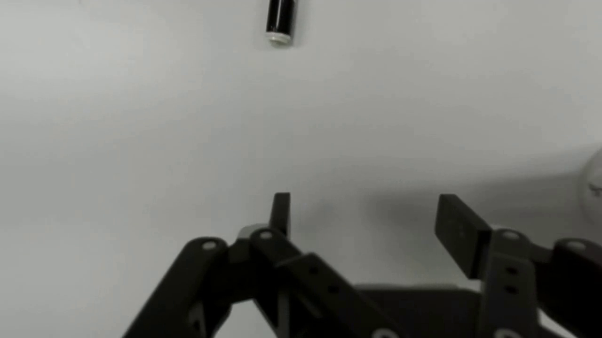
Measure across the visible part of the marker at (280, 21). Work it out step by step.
Real span ≈ 1.6 cm
Edge pixels: (267, 20), (293, 23)
Span in pixels = √((293 - 267)² + (23 - 20)²) = 26 px
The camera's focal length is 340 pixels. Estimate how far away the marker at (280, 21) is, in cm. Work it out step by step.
Depth = focal length · real span / span in pixels = 340 · 1.6 / 26 = 20.9 cm
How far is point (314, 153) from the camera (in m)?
0.238
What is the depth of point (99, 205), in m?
0.266
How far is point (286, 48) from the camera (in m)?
0.226
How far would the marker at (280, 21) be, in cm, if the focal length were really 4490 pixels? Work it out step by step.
Depth = focal length · real span / span in pixels = 4490 · 1.6 / 26 = 276.3 cm
